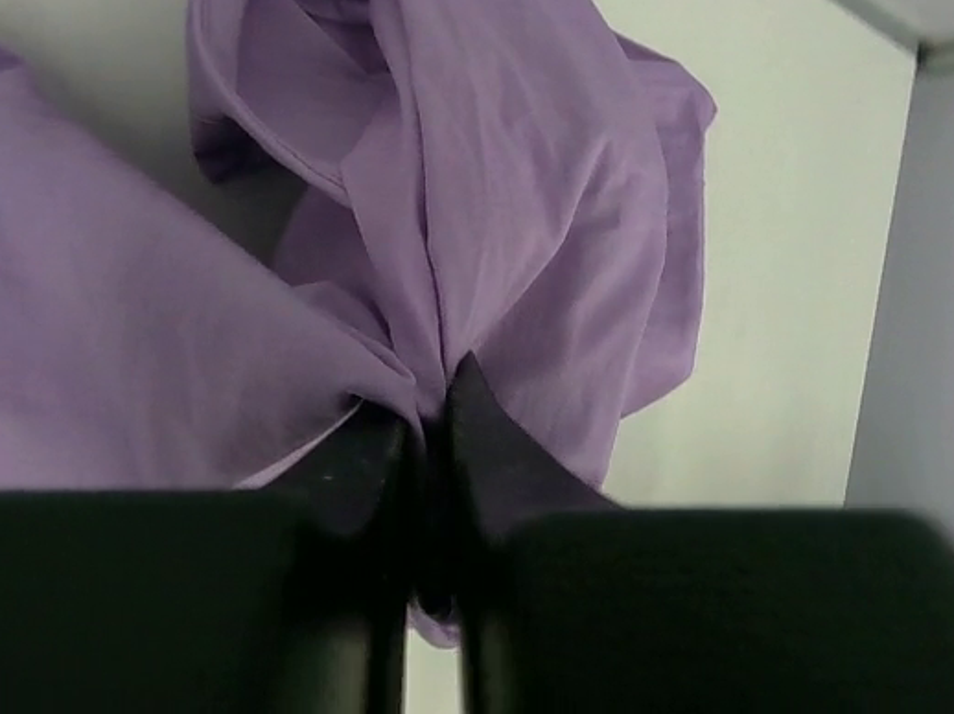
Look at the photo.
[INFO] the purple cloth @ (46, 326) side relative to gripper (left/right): Left
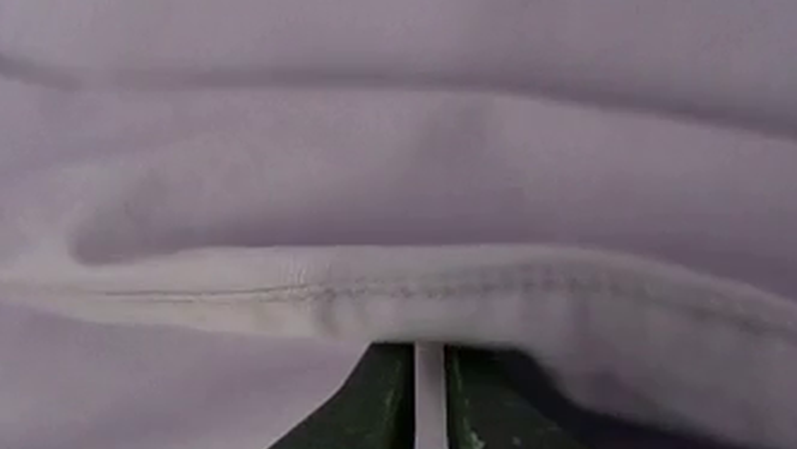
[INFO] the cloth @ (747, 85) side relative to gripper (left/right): Right
